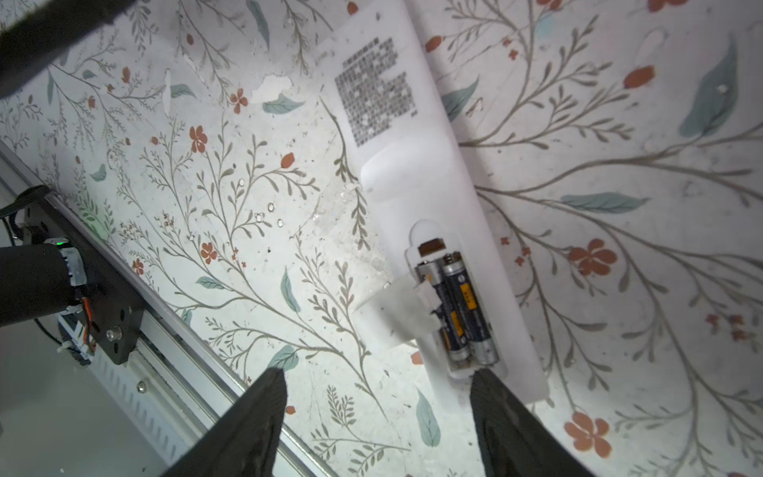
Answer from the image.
The gripper lines up with the metal rail @ <186, 330> by moving to the left.
Measured against the white remote control @ <412, 165>, the metal rail @ <186, 330> falls to the left in the image.
In this shot, the vertical image direction of the metal rail @ <186, 330> with respect to the white remote control @ <412, 165> is down.
the depth move for the white remote control @ <412, 165> to reach the metal rail @ <186, 330>, relative to the camera, is farther
